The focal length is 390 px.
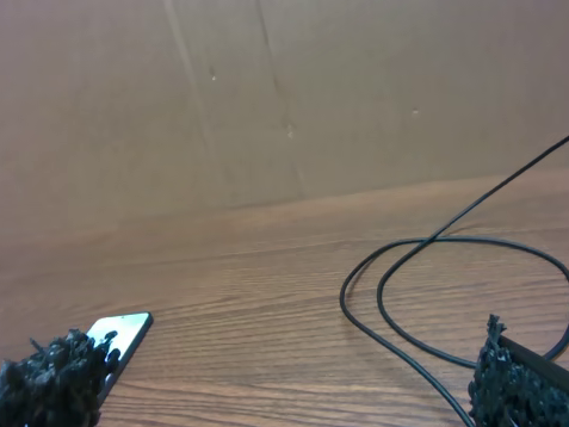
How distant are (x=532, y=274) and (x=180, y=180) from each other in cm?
55.9

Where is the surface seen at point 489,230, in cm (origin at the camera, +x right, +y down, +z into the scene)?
(23.8, 2.0, 44.1)

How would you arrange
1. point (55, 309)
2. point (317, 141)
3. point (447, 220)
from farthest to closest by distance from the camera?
1. point (317, 141)
2. point (55, 309)
3. point (447, 220)

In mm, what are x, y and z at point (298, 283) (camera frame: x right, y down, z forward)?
(17, 80, 444)

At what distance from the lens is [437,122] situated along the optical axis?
0.56m

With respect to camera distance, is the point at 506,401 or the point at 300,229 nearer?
the point at 506,401

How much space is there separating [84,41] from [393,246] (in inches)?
23.14

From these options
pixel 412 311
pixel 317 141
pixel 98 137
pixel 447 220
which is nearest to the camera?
pixel 412 311

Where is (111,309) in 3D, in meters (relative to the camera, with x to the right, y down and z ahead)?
(-0.219, 0.122, 0.495)

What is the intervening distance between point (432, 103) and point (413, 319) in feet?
1.10

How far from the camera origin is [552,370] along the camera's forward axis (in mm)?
71

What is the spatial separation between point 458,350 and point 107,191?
67.7 cm

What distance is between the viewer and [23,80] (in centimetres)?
69.7

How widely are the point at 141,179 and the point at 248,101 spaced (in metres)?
0.26

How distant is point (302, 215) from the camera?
1.972 feet

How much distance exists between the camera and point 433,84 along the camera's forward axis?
1.757 feet

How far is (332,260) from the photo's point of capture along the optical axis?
467 millimetres

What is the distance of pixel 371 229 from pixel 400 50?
0.824 feet

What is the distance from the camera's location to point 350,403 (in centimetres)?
28.9

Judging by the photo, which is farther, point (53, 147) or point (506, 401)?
point (53, 147)

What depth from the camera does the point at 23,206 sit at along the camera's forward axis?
82.9 cm

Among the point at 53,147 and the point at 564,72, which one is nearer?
the point at 564,72

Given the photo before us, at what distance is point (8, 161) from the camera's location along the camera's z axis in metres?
0.79
